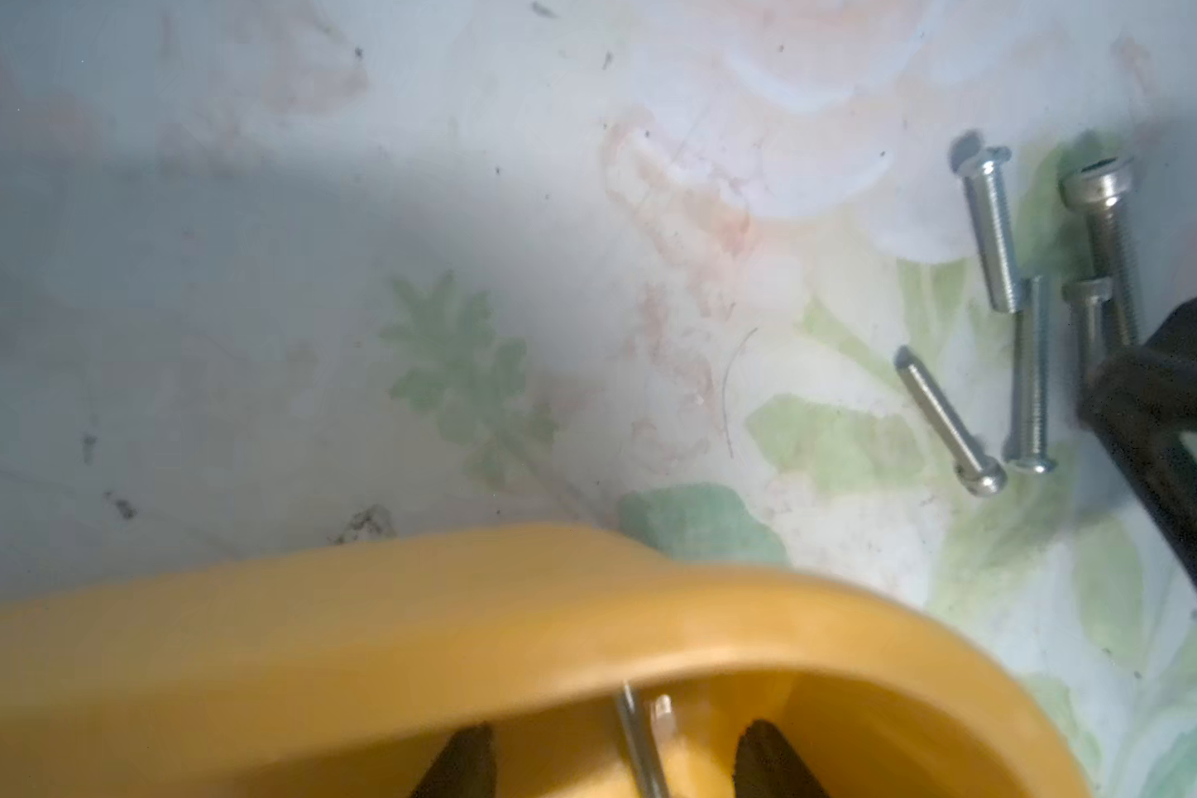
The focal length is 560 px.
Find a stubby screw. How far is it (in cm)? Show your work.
Position in the image: (1031, 355)
Opposite edges: (1023, 306), (1031, 472)
Apparent size = √((1031 − 1023)² + (472 − 306)²) = 166 px
True size ≈ 3.7 cm
Depth = focal length × true size / apparent size = 560 × 3.7 / 166 = 12.5 cm
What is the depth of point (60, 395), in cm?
7.5
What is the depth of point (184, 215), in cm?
7.7
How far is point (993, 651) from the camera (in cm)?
13.7
